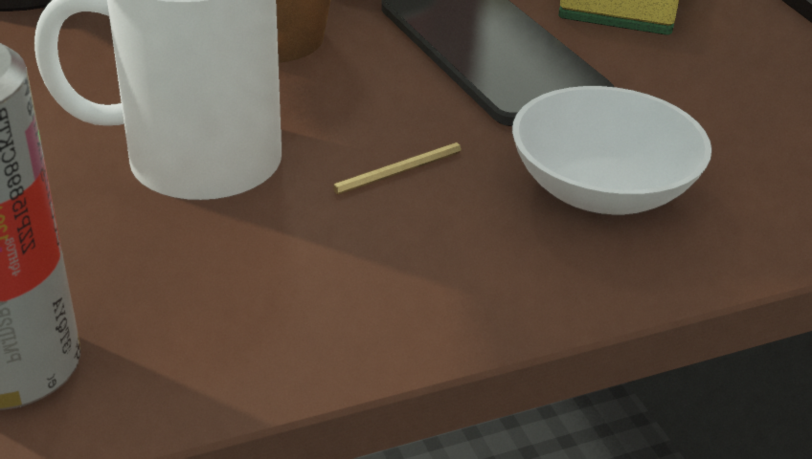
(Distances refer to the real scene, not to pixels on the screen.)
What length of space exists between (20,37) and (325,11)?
17.8 centimetres

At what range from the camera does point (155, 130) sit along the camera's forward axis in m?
0.512

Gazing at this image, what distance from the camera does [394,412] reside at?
0.438 metres

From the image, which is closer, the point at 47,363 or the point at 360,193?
the point at 47,363

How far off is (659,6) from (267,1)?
277 mm

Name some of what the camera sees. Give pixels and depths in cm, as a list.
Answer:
- bowl (610, 148): 57.0 cm
- mug (183, 90): 49.5 cm

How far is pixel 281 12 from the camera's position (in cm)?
61.3

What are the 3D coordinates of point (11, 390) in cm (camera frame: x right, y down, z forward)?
(-14.5, 5.9, 41.2)

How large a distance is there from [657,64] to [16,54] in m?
0.395

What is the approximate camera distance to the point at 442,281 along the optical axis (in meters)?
0.490

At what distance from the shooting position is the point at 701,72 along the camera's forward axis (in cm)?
64.7

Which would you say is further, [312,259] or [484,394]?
[312,259]

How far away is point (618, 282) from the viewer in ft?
1.622

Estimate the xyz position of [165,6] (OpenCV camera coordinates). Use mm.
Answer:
(-101, -94, 471)

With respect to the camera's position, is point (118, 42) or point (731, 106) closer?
point (118, 42)

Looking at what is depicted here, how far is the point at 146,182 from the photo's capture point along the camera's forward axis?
536mm

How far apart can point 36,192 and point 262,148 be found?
166 millimetres

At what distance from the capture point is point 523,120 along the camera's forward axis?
54.7 centimetres
